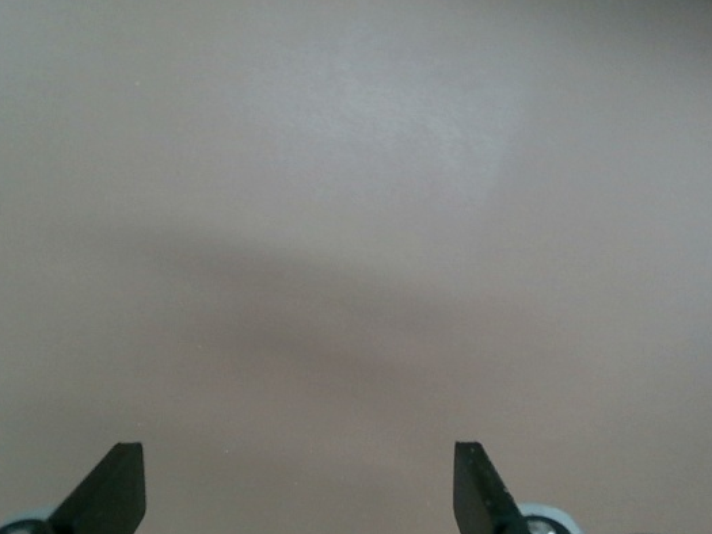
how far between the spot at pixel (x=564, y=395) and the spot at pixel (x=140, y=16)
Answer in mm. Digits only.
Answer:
595
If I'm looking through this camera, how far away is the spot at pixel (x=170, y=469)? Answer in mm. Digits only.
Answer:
594
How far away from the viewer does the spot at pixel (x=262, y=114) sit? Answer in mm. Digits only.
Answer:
528
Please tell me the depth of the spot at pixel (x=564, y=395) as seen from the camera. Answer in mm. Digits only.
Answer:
582
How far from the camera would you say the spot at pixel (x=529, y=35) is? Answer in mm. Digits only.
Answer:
516
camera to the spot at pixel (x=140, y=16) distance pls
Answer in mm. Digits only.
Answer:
510
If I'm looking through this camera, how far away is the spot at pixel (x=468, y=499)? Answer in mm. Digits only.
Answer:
136
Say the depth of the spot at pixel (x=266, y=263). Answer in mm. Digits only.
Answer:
555
